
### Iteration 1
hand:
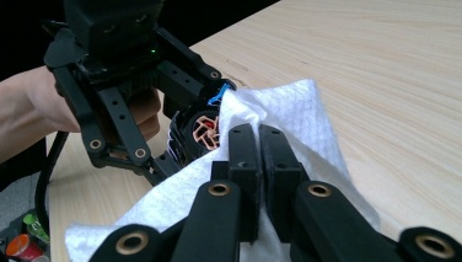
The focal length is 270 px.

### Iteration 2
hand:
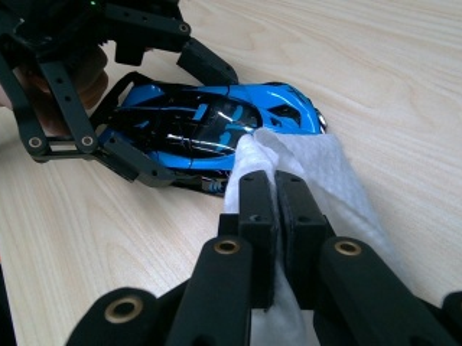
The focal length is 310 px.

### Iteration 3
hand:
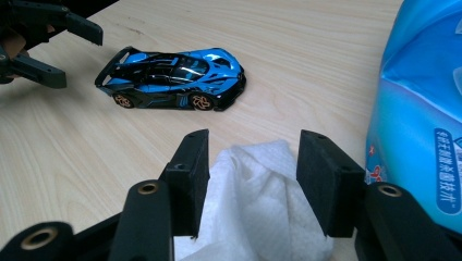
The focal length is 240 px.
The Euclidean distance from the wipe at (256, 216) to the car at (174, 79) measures 14.8 centimeters.
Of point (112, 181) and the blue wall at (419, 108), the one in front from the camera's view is the blue wall at (419, 108).
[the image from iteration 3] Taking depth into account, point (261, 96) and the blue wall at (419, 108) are 12.6 centimeters apart.
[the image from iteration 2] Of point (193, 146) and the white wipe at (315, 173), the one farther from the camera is point (193, 146).
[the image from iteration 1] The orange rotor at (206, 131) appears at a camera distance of 14.8 centimeters.
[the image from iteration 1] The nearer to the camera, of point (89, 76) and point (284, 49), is point (89, 76).
